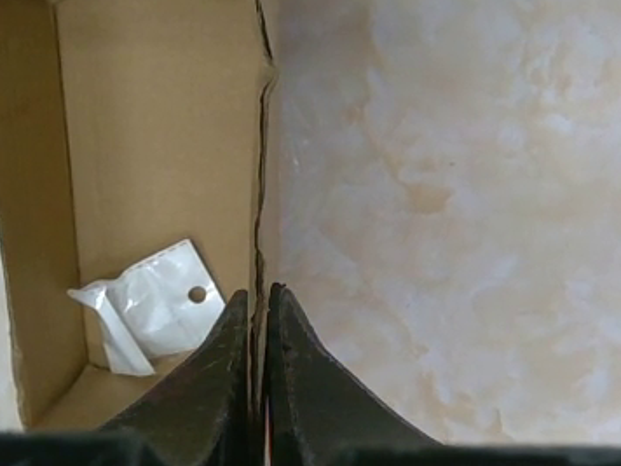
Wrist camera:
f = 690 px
Query: Compare the spot at <328, 53> with the spot at <405, 356>: which one is closer to the camera? Reply in plain English.
Result: It looks like the spot at <328, 53> is nearer.
Query: Farther one, the spot at <513, 322> or the spot at <173, 95>? Reply in plain English.
Result: My answer is the spot at <513, 322>.
Query: Along the optical axis, what's the offset from the spot at <276, 386> to the spot at <358, 138>? Reply in plain English.
Result: Looks like 200 mm.
Query: How distant is the spot at <173, 95> from the spot at <335, 430>? Reply in plain English.
Result: That's roughly 210 mm.
Query: camera to the spot at <335, 430> distance pls
Reply in plain English.
Result: I'd say 79 mm.
Query: How long would a straight line from the spot at <513, 322> to the spot at <276, 386> be? Reply in plain English.
Result: It's about 267 mm.
Query: Could you work out the distance between the spot at <328, 53> and the spot at <405, 356>? Reply in plain English.
Result: Roughly 152 mm.
